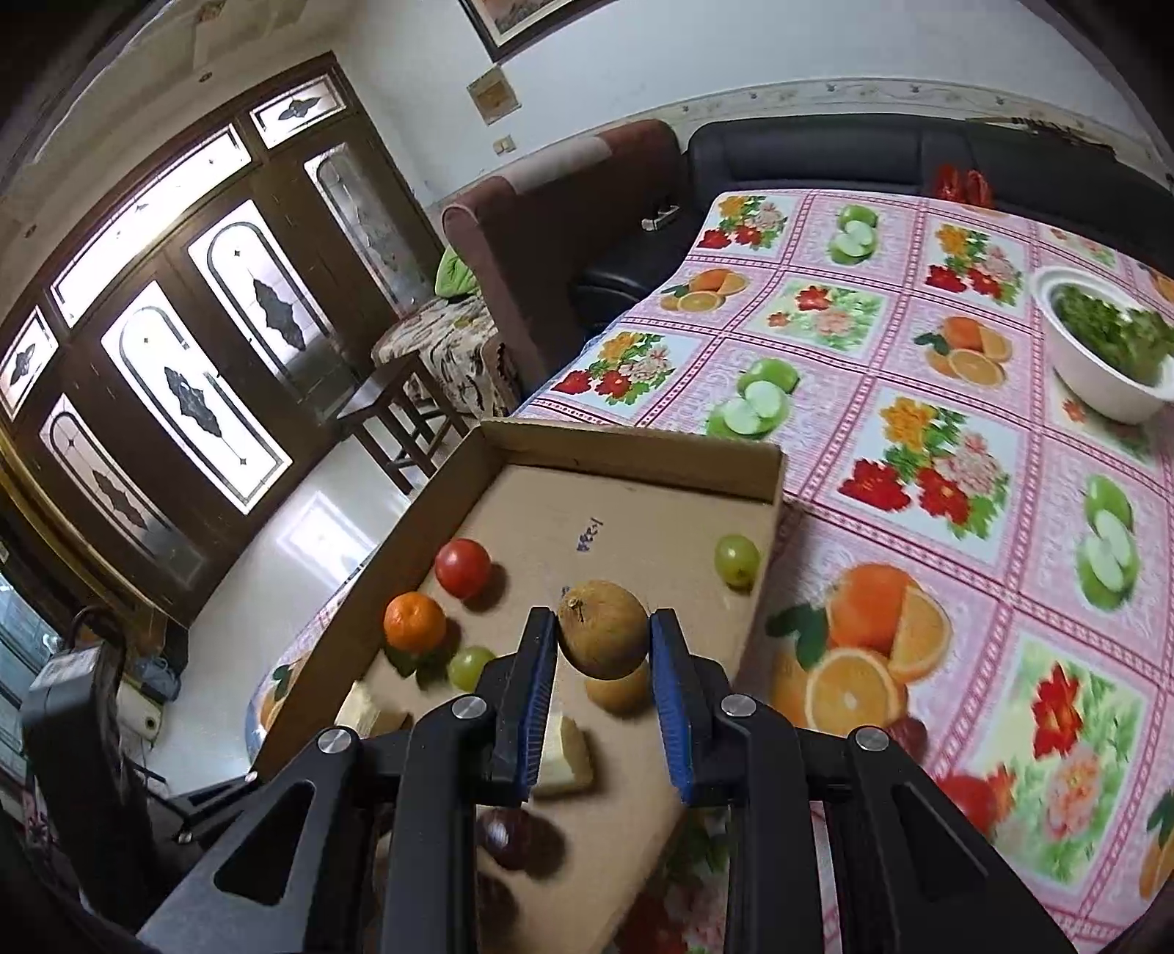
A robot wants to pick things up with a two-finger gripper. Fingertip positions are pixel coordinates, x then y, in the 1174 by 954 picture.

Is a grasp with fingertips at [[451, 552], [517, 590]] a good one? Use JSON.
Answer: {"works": true}

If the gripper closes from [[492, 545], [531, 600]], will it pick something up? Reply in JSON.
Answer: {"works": false, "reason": "slips"}

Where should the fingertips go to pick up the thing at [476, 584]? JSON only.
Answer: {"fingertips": [[433, 580], [518, 580]]}

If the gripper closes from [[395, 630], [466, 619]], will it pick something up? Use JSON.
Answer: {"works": true}

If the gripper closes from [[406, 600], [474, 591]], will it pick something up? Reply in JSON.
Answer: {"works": false, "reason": "slips"}

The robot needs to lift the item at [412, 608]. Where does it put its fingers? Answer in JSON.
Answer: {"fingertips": [[382, 632], [470, 660]]}

